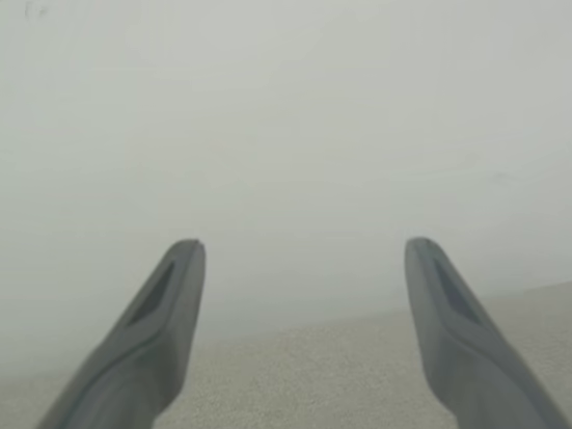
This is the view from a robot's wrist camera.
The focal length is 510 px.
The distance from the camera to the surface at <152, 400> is 8.2 centimeters.
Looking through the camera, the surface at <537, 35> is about 61.1 centimeters away.
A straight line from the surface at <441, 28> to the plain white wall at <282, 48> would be 19.1 centimeters long.
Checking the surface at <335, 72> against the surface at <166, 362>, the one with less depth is the surface at <166, 362>.
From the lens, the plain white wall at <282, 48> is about 52.9 centimeters away.
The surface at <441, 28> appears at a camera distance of 57.2 centimeters.
